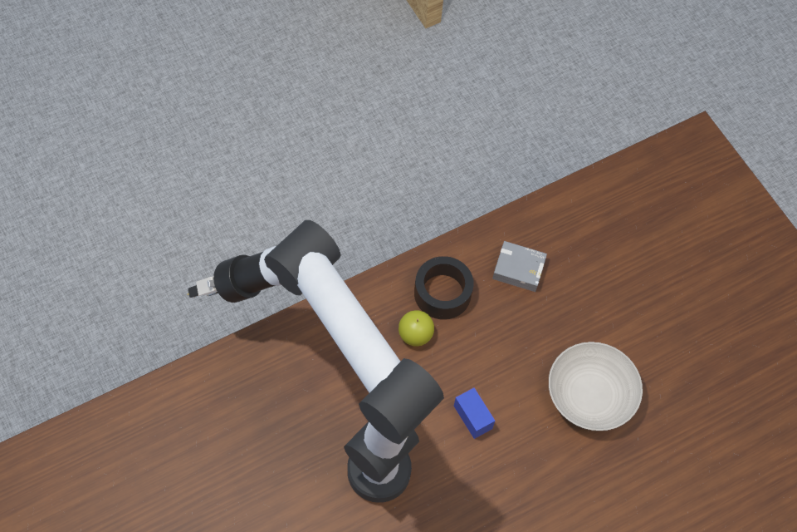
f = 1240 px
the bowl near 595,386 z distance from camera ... 2.25 m
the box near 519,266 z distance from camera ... 2.33 m
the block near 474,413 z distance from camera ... 2.18 m
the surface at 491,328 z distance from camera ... 2.30 m
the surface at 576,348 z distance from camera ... 2.25 m
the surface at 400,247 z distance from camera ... 3.39 m
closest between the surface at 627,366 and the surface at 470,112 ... the surface at 627,366
